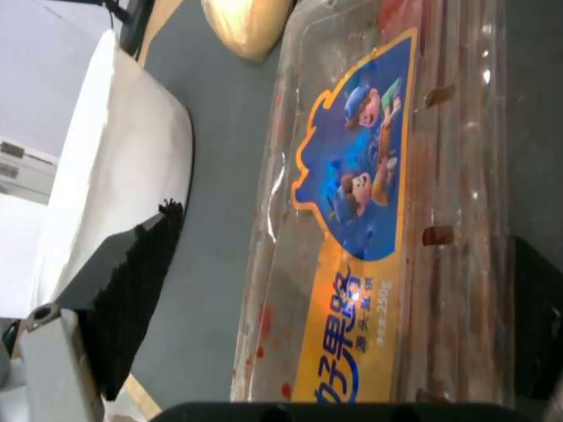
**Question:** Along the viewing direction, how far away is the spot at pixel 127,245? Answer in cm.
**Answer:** about 8.7 cm

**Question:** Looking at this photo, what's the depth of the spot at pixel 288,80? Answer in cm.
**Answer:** about 15.2 cm

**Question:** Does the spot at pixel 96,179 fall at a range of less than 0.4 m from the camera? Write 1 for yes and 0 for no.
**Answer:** 1

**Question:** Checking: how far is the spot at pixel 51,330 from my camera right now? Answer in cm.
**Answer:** about 6.2 cm

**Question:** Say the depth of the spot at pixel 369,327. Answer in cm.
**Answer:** about 9.3 cm

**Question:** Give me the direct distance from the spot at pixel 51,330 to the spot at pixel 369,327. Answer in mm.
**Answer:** about 84 mm

